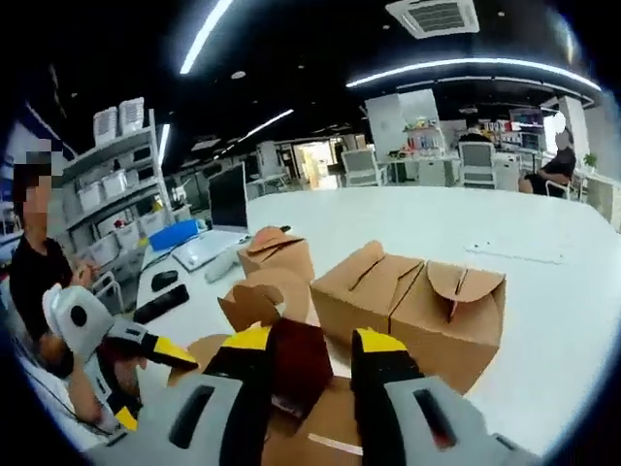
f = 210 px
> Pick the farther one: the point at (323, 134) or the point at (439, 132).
point at (323, 134)
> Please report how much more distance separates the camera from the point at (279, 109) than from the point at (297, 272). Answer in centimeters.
372
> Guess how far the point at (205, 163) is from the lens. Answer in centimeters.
498
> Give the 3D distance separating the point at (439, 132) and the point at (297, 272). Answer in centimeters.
370
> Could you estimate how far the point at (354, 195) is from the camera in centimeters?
96
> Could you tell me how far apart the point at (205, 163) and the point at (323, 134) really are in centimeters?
342
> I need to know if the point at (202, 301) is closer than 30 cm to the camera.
no
